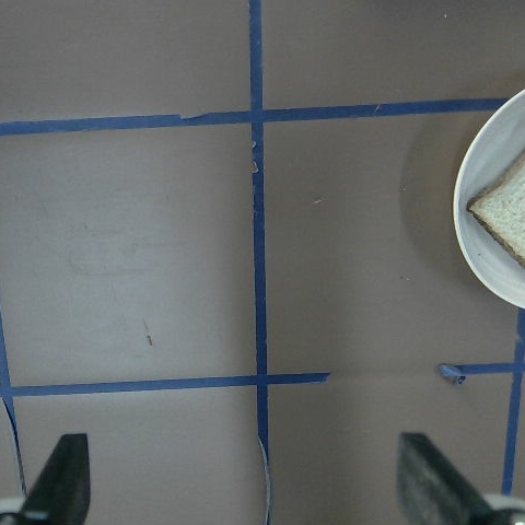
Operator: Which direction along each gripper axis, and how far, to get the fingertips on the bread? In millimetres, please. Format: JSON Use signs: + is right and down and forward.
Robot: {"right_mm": 243, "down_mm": -74, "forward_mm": 274}
